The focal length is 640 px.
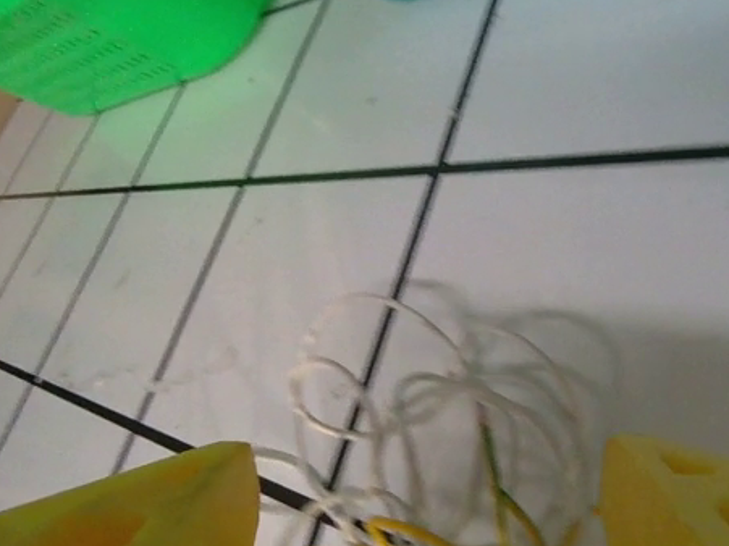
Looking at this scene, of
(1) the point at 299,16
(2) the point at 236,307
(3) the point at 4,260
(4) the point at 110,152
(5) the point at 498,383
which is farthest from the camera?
(3) the point at 4,260

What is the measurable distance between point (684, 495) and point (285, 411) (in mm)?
133

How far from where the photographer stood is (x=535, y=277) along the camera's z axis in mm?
152

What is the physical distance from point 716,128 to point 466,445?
9.1cm

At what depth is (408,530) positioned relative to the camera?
4.84 inches

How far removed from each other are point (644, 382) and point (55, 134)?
1.459 ft

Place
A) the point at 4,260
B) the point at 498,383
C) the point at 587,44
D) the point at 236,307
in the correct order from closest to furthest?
the point at 498,383
the point at 587,44
the point at 236,307
the point at 4,260

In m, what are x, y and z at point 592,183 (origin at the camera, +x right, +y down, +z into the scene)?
(0.056, -0.022, 0.152)

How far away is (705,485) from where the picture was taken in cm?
7.2

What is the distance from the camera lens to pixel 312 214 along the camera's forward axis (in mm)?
221

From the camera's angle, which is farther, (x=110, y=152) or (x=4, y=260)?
(x=4, y=260)

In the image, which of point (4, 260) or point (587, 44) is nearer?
point (587, 44)

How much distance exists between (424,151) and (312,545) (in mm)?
115

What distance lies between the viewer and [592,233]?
0.147 m

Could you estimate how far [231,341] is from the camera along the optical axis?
0.723 ft

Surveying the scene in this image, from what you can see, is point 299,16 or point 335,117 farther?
point 299,16

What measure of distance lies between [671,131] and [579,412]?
6.9 centimetres

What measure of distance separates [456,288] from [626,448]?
8.6 centimetres

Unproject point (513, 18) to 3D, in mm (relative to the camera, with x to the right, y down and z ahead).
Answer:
(47, -81, 196)

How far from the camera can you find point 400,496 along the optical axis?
15.1 cm

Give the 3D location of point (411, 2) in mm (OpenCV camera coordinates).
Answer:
(18, -104, 238)

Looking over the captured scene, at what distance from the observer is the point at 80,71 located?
1.107ft

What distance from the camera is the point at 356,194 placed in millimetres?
210
